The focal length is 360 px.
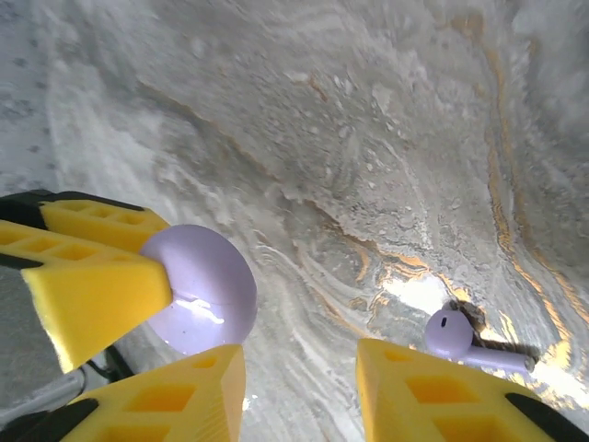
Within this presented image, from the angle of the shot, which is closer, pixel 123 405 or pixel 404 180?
pixel 123 405

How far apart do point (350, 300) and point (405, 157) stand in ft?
0.225

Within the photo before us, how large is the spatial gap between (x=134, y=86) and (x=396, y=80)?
0.725 ft

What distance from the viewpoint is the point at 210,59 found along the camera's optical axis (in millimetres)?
198

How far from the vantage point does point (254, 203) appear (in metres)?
0.196

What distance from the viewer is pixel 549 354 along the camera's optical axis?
10.8cm

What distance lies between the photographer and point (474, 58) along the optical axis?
4.19 inches

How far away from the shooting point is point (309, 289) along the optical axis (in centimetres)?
17.8

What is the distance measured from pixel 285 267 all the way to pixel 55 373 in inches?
4.22

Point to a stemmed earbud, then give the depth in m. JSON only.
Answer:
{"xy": [449, 333], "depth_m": 0.119}

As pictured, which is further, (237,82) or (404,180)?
(237,82)

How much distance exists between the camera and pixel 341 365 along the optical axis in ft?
0.570

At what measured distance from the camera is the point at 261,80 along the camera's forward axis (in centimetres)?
17.2

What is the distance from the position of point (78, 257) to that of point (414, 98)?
0.124 metres

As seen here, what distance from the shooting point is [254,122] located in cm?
18.2

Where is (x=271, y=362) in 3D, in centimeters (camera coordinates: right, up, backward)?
(-1.5, -8.5, -21.7)

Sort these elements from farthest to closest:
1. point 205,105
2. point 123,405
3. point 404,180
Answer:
1. point 205,105
2. point 404,180
3. point 123,405

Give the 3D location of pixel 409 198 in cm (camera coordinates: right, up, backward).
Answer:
(4.2, 0.8, -13.1)
